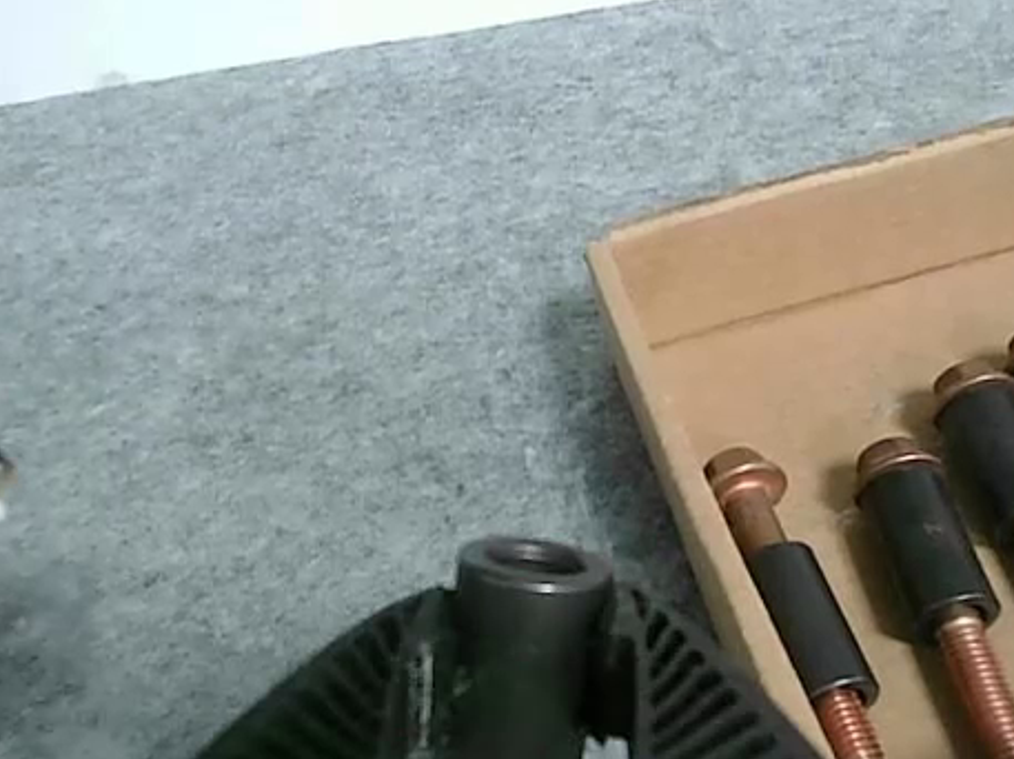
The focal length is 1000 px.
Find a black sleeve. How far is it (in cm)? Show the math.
Pixel: (511, 757)
Edges: (434, 692), (604, 713)
Apparent size = sqrt((604 - 434)^2 + (713 - 692)^2) = 171 px
Actual size ≈ 2.1 cm
Distance = focal length * actual size / apparent size = 1000 * 2.1 / 171 = 12.3 cm
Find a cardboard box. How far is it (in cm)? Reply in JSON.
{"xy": [839, 247], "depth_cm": 26.2}
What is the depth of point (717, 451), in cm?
24.1
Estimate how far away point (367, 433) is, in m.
0.27
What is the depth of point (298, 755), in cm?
9.2
